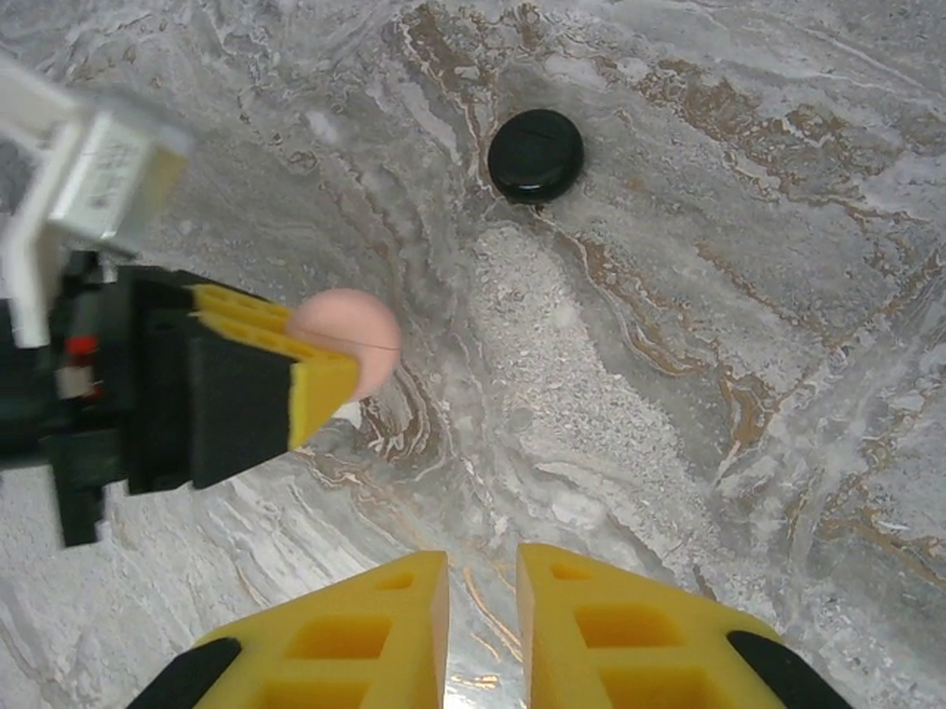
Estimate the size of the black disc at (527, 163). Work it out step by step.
Real size ≈ 4.8 cm
Edge pixels: (500, 191), (570, 121)
Apparent size = √((570 − 500)² + (191 − 121)²) = 99 px
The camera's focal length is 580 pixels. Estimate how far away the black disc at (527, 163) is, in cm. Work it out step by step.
Distance = focal length × real size ÷ apparent size = 580 × 4.8 ÷ 99 = 28.1 cm
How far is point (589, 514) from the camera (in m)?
0.264
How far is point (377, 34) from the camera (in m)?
0.359
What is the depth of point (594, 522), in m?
0.263
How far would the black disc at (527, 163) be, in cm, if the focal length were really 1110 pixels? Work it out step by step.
Distance = focal length × real size ÷ apparent size = 1110 × 4.8 ÷ 99 = 53.8 cm
